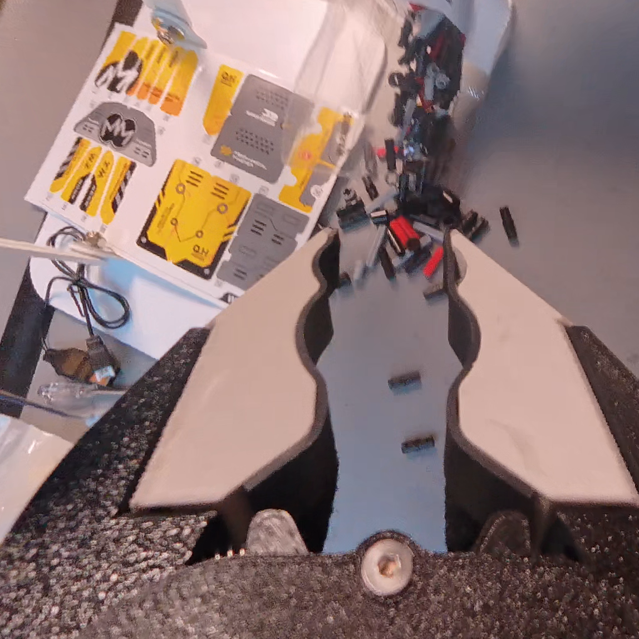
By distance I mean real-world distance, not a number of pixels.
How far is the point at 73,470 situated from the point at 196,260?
0.198 metres

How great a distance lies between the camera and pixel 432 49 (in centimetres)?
18.6

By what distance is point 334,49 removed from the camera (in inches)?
6.96

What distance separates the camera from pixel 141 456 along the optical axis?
0.251 ft

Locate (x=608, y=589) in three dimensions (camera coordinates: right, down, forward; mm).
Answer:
(33, 30, 48)

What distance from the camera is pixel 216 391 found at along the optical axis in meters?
0.085

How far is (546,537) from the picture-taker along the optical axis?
0.206 ft

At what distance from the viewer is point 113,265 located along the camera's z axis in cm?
29.1

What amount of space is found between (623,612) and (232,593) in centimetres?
4.3

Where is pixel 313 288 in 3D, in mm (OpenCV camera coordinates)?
(0, -8, 108)

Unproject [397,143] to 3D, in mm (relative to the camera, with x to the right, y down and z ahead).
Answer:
(40, -89, 215)

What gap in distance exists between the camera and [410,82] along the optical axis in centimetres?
19.1

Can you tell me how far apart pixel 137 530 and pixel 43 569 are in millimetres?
10

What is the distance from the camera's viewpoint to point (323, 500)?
0.761 ft

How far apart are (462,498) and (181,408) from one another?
51 mm

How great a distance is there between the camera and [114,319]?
0.288 m
